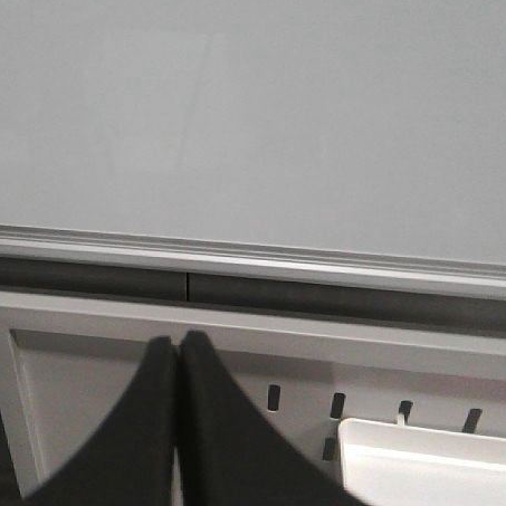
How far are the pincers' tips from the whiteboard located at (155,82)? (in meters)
roughly 0.181 meters
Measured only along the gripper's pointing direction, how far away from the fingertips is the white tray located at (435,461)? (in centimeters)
roughly 17.7 centimeters
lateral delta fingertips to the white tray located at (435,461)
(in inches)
right: 6.5 inches
